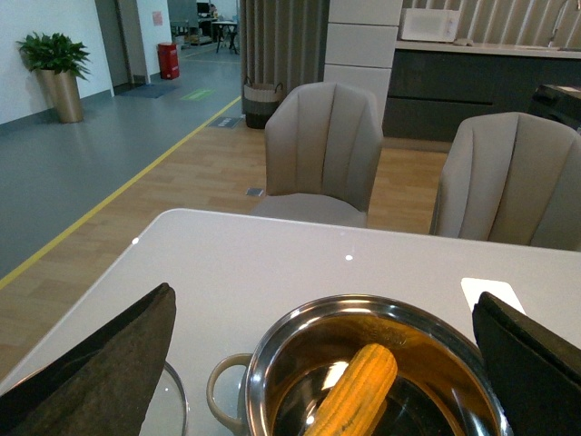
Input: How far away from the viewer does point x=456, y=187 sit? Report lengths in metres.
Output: roughly 1.095 metres
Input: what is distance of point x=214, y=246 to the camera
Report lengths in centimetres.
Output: roughly 74.4 centimetres
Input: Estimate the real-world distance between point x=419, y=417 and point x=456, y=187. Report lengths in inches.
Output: roughly 33.6 inches
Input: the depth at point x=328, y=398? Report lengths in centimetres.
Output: roughly 35.9 centimetres
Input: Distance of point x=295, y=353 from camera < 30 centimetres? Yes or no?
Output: no
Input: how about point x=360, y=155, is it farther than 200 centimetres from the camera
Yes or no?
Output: no
